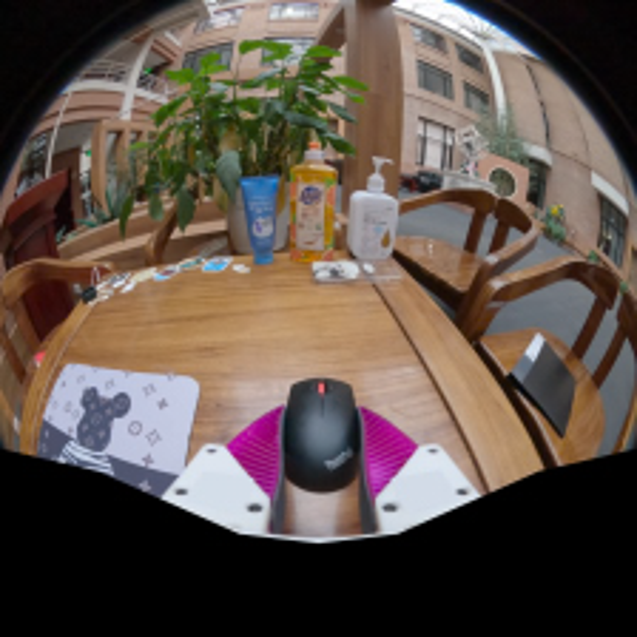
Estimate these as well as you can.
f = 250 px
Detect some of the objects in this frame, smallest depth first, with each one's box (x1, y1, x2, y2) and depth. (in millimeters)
- yellow liquid bottle: [290, 142, 338, 262], 368 mm
- blue squeeze tube: [239, 176, 279, 264], 378 mm
- white pump bottle: [347, 156, 398, 259], 411 mm
- sticker: [154, 267, 179, 282], 419 mm
- sticker: [128, 267, 156, 284], 421 mm
- sticker: [202, 256, 233, 273], 451 mm
- wooden chair: [395, 191, 540, 321], 836 mm

